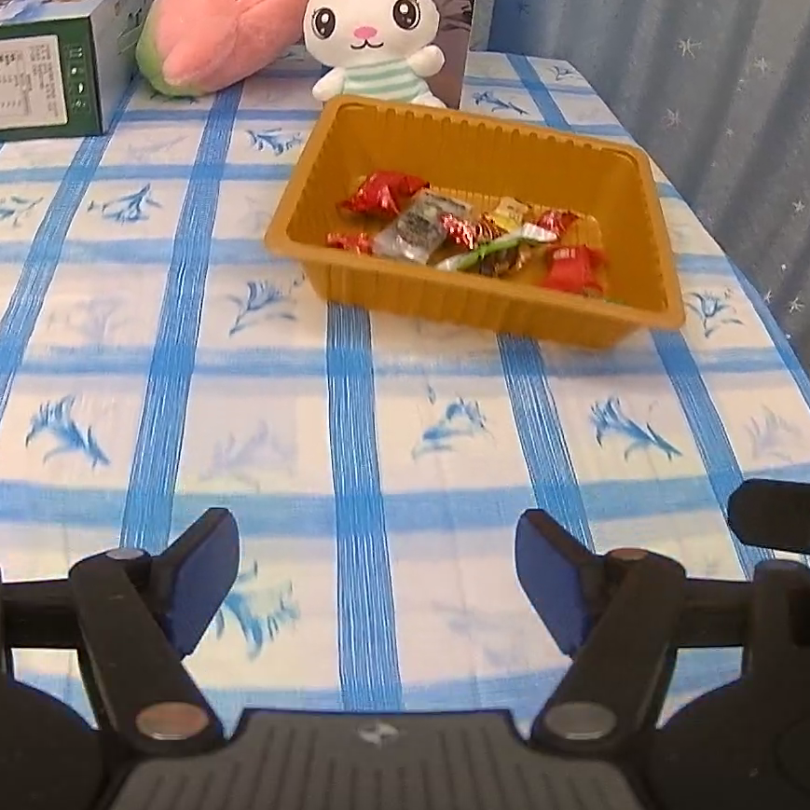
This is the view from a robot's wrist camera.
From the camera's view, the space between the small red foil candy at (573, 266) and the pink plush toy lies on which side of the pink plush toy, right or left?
Right.

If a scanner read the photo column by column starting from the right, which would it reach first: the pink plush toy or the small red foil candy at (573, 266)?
The small red foil candy.

